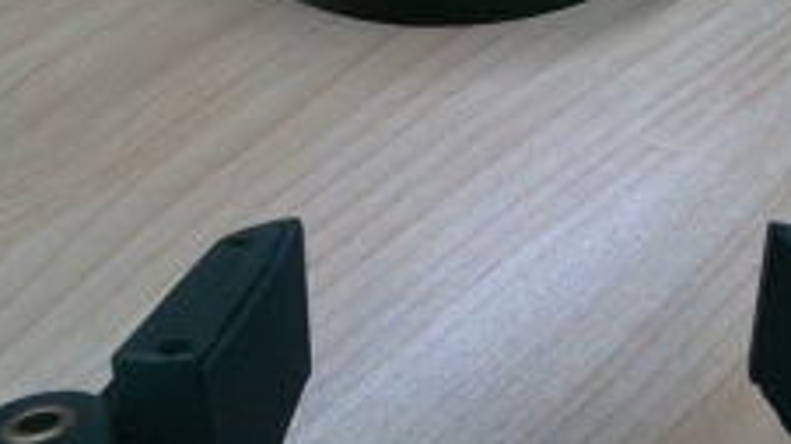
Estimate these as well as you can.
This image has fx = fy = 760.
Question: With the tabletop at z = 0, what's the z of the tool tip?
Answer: approximately 31 millimeters

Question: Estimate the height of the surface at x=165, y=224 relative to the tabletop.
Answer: approximately 0 millimeters

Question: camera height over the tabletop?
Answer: approximately 129 millimeters

